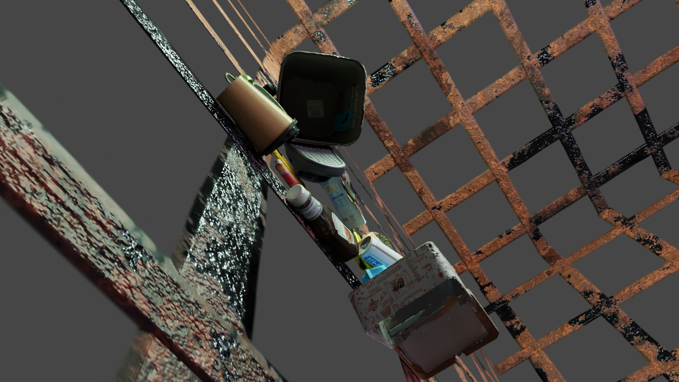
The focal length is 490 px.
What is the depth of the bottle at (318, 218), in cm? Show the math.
Edge pixels: (291, 186), (354, 257)
True size parallel to the image plane ~ 17.8 cm
Apparent size = sqrt((354 - 291)**2 + (257 - 186)**2) = 95 px
Depth = focal length * true size / apparent size = 490 * 17.8 / 95 = 91.8 cm
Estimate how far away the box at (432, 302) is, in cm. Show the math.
Edge pixels: (389, 266), (453, 364)
True size parallel to the image plane ~ 20.7 cm
Apparent size = sqrt((453 - 389)**2 + (364 - 266)**2) = 117 px
Depth = focal length * true size / apparent size = 490 * 20.7 / 117 = 86.7 cm
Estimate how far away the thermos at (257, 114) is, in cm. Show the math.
Edge pixels: (225, 74), (290, 139)
True size parallel to the image plane ~ 16.1 cm
Apparent size = sqrt((290 - 225)**2 + (139 - 74)**2) = 92 px
Depth = focal length * true size / apparent size = 490 * 16.1 / 92 = 85.8 cm
